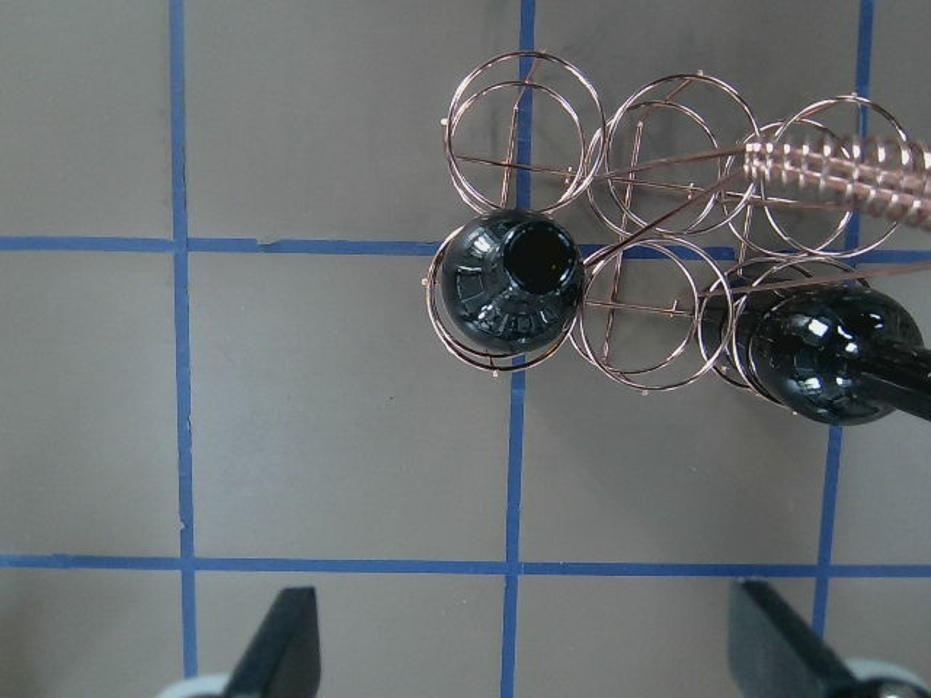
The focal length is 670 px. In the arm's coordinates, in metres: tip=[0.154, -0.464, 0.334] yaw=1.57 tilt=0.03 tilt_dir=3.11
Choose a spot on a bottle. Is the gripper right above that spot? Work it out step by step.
Bottle: pixel (512, 272)
Spot straight below the gripper: (486, 401)
Offset right in the picture ≈ 0.005 m
Offset up in the picture ≈ 0.081 m
Picture right, in the arm's axes = (cos(yaw), sin(yaw)) = (cos(1.57), sin(1.57)) = (0.001, 1.000)
Picture up, in the arm's axes = (-sin(yaw), cos(yaw)) = (-1.000, 0.001)
Move = offset right × picture right + offset up × picture up = 0.005 × (0.001, 1.000) + 0.081 × (-1.000, 0.001) = (-0.081, 0.005) m
Target = tip + move = (0.154, -0.464) + (-0.081, 0.005) = (0.073, -0.459) m
Distance to move = √((-0.081)² + 0.005²) = 0.081 m
Lined up (within 0.02 m)? 0.081 ≥ 0.02, so no
